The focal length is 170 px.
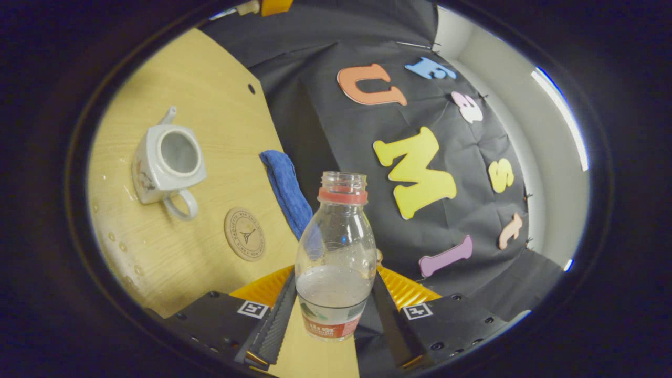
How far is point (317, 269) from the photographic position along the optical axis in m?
0.103

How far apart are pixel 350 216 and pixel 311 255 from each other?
4.1 centimetres

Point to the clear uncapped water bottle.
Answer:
(336, 252)

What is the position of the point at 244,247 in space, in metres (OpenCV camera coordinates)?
(-0.136, 0.090, 0.211)

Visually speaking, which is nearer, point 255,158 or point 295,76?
point 255,158

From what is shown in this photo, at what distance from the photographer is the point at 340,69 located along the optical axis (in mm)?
691

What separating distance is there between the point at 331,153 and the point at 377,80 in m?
0.565

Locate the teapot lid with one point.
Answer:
(251,7)

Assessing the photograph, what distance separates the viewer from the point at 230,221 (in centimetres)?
20.4

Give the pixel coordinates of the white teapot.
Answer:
(168, 163)

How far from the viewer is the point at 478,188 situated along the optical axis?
0.642 m

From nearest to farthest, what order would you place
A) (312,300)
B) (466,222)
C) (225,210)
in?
(312,300)
(225,210)
(466,222)

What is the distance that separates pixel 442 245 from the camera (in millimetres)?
604

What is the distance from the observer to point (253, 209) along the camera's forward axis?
291 millimetres

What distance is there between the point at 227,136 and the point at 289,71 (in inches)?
30.27

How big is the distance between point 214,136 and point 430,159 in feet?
2.506

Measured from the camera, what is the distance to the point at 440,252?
23.58 inches

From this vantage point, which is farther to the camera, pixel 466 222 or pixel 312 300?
pixel 466 222

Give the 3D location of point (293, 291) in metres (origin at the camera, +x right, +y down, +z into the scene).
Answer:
(-0.034, 0.086, 0.107)

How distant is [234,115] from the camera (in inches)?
13.54

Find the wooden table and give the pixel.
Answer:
(210, 84)
